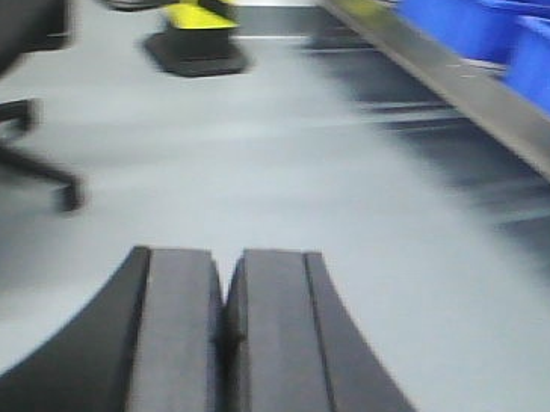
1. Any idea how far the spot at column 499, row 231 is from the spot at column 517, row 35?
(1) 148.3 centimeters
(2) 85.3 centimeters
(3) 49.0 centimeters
(3)
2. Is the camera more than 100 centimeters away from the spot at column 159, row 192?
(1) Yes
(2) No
(1)
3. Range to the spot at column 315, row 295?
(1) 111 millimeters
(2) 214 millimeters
(1)
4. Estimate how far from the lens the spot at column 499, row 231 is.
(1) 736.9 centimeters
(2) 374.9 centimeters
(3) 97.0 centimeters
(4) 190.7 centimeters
(4)
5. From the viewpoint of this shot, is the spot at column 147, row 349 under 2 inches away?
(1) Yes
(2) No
(2)
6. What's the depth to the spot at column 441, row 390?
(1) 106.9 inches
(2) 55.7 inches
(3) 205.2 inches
(2)
